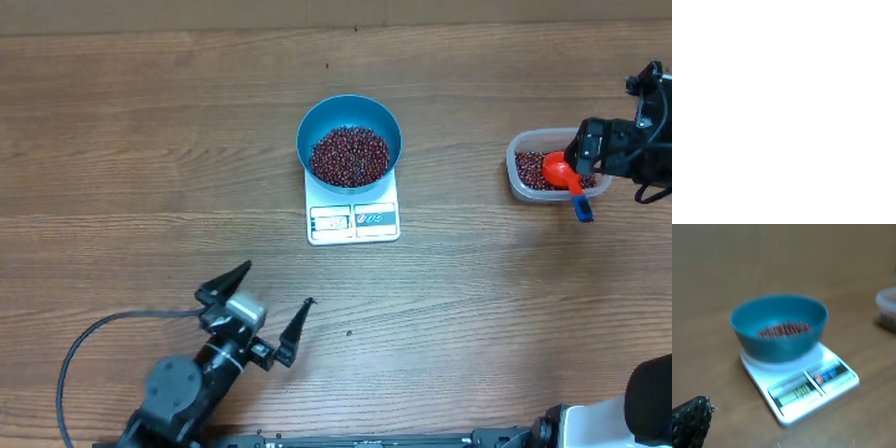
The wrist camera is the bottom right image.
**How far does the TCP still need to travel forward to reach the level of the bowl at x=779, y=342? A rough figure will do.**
Around 7 inches

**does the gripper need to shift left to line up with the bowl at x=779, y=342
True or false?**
True

